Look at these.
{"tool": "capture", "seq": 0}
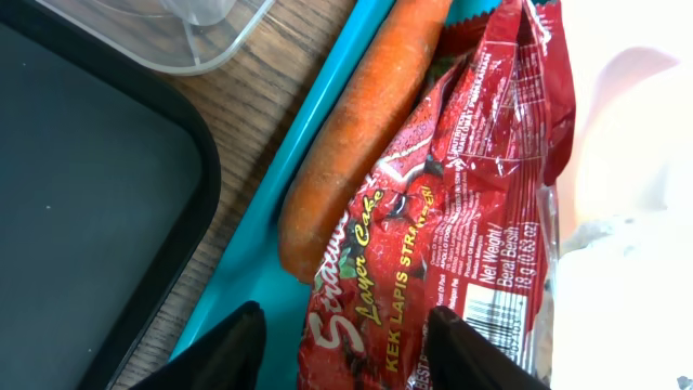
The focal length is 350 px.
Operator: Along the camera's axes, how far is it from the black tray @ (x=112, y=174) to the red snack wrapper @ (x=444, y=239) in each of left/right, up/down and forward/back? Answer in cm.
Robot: Right: 10.7 centimeters, then down: 2.1 centimeters, then back: 0.4 centimeters
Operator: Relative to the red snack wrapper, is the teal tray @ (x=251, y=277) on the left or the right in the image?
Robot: Left
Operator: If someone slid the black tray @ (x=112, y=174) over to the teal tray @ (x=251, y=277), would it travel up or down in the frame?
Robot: Down
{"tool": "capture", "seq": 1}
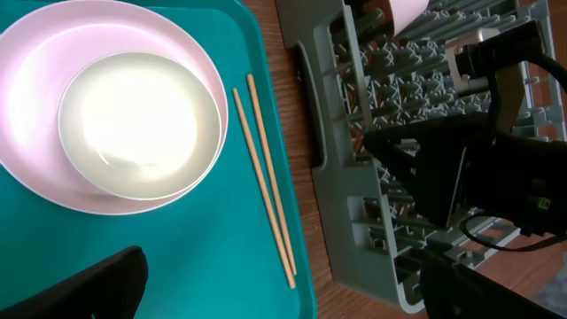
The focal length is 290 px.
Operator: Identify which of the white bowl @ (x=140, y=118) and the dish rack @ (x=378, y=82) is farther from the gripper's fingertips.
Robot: The dish rack
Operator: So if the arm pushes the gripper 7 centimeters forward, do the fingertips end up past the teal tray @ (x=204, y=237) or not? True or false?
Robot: False
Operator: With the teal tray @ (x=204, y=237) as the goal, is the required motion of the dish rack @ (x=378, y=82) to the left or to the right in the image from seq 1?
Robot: Left
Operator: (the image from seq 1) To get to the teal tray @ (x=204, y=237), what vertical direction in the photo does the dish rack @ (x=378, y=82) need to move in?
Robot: Down
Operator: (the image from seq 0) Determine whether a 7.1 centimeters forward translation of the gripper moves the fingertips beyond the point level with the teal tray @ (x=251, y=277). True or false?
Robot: True
